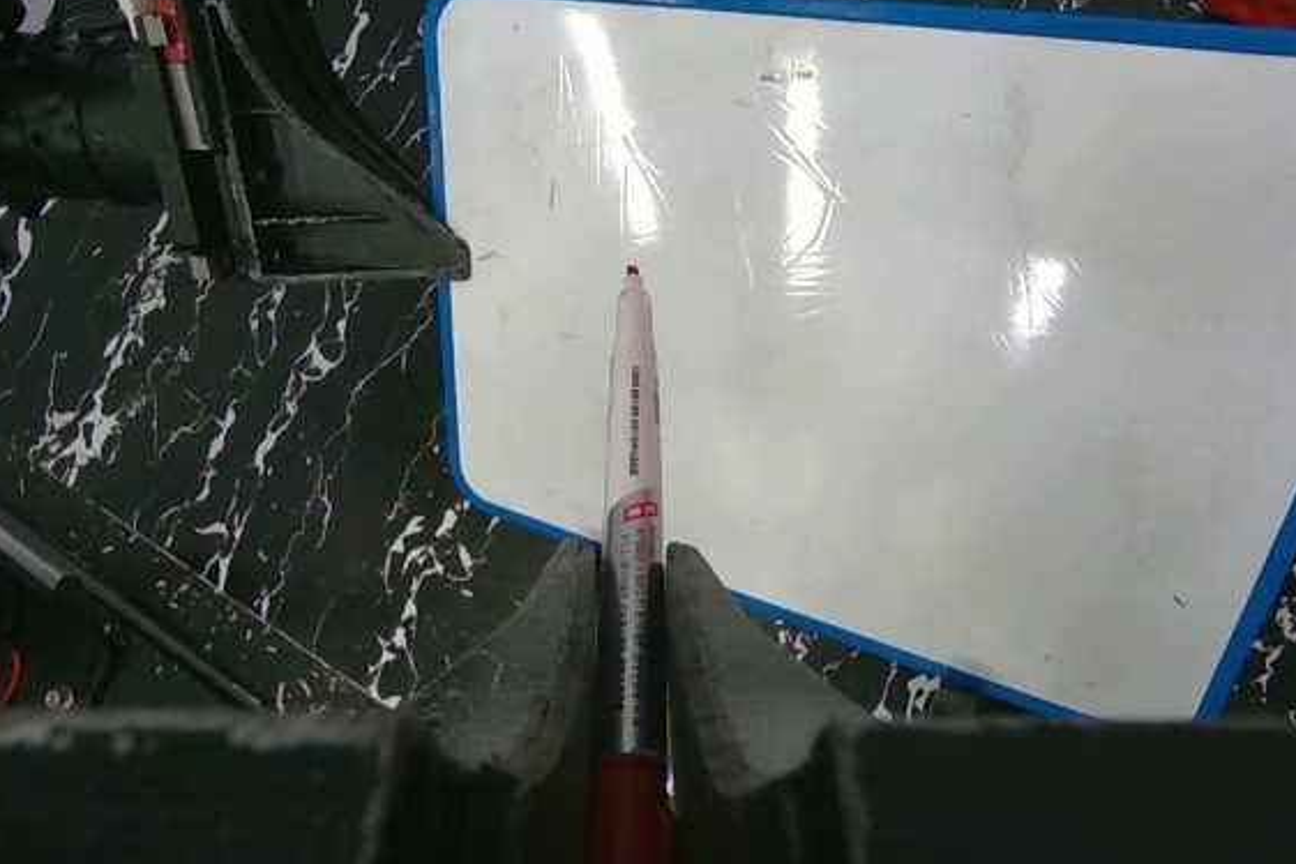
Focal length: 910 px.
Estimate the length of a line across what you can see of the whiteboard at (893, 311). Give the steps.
Real size ≈ 20.9 cm
Edges: (869, 649), (915, 5)
Size in pixels = √((915 − 869)² + (649 − 5)²) = 646 px
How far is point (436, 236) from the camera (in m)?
0.339
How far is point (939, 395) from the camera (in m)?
0.277
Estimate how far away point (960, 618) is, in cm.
30.3
